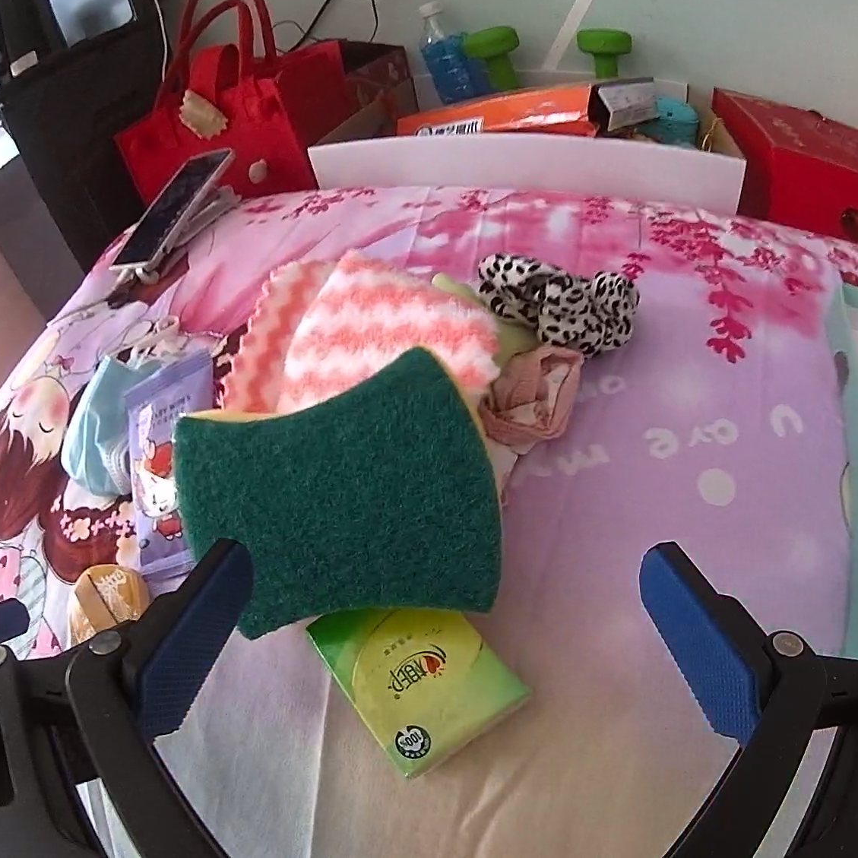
When the tissue pack and the spotted black-and-white scrunchie are compared by camera distance, the farther is the spotted black-and-white scrunchie.
Relative to the camera, the pink cloth sits at a depth of 187 mm.
The longest measurement of the spotted black-and-white scrunchie is around 73 mm.
By my estimate, the red bag is 404 mm from the camera.
